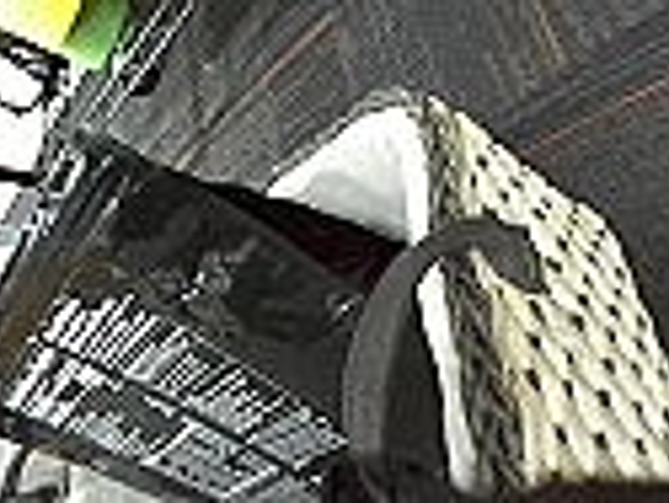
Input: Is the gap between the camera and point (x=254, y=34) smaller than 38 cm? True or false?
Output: false
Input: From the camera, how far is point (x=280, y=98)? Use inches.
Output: 25.3 in
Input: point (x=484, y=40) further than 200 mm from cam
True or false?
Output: true
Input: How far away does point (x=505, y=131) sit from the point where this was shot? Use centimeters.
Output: 41.0 cm
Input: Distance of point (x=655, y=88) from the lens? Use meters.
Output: 0.338 m
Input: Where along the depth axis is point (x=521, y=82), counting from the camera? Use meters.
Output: 0.404 m
